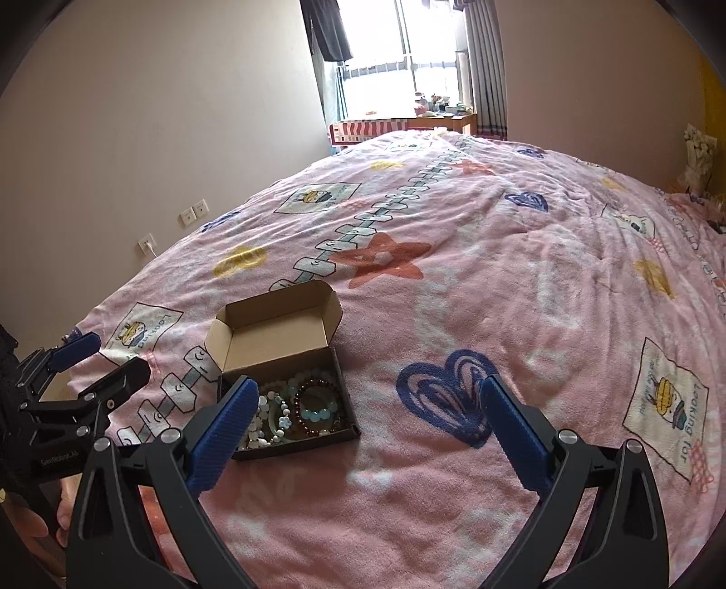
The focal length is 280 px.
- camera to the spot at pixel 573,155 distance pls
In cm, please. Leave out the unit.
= 122.6
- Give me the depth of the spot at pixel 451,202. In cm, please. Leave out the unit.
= 60.6
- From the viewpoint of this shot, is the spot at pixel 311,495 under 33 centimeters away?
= yes
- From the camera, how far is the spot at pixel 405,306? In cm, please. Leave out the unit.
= 38.8
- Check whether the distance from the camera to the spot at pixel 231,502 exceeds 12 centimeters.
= yes
